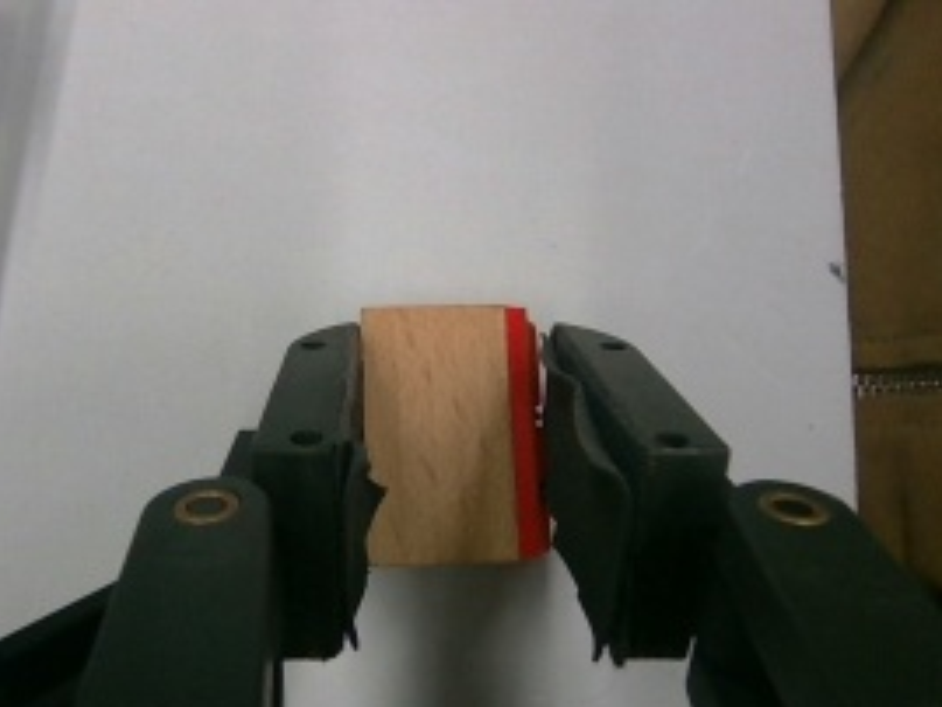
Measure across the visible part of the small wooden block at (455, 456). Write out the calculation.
Real span ~ 3.2 cm
Edge pixels: (452, 304), (458, 560)
Span in pixels = sqrt((458 - 452)**2 + (560 - 304)**2) = 256 px
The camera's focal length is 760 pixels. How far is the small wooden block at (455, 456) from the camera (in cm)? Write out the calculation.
Distance = focal length * real span / span in pixels = 760 * 3.2 / 256 = 9.5 cm
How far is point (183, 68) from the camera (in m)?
0.127
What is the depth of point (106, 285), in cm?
11.8
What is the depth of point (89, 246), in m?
0.119
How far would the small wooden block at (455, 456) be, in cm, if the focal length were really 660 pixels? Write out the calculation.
Distance = focal length * real span / span in pixels = 660 * 3.2 / 256 = 8.2 cm
